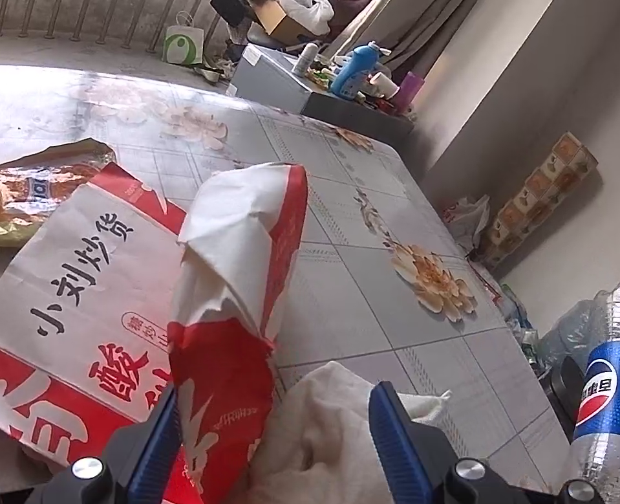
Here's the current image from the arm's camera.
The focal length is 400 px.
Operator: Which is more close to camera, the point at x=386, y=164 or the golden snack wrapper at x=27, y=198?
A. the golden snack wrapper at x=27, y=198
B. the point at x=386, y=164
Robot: A.
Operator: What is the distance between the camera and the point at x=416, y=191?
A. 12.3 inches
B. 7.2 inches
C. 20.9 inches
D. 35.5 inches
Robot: C.
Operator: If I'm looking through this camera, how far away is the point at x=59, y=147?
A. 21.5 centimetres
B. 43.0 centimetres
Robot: A.
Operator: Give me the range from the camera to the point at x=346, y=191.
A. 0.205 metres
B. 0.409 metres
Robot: B.
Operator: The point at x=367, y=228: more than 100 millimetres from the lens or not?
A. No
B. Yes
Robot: B.
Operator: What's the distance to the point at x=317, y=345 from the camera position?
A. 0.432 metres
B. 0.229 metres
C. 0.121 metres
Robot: B.
